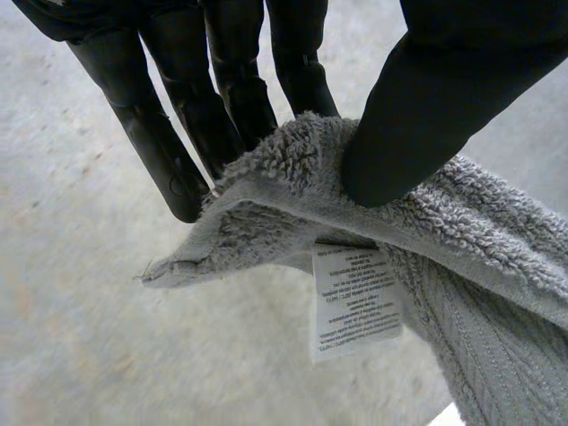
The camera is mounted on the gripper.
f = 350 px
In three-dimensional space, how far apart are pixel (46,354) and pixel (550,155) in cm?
~133 centimeters.
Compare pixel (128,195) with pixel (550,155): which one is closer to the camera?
Pixel (128,195).
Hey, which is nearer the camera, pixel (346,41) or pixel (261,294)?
Pixel (261,294).
